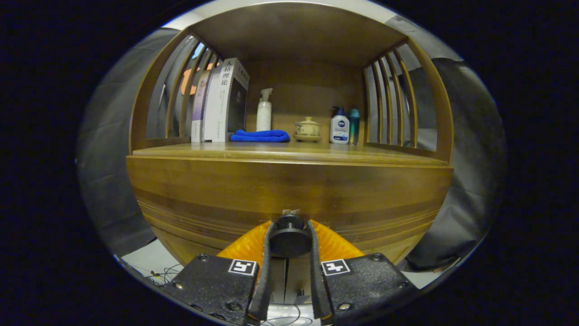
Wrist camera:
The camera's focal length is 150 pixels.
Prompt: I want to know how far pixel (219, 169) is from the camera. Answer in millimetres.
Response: Depth: 124 mm.

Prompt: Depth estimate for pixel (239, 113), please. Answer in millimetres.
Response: It's roughly 380 mm from the lens.

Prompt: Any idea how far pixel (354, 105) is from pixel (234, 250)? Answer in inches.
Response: Roughly 21.5 in.

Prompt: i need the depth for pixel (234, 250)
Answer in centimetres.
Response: The camera is 8.0 cm from pixel (234, 250).

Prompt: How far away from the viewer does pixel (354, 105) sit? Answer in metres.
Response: Its depth is about 0.444 m.

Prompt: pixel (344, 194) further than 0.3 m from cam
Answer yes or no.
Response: no

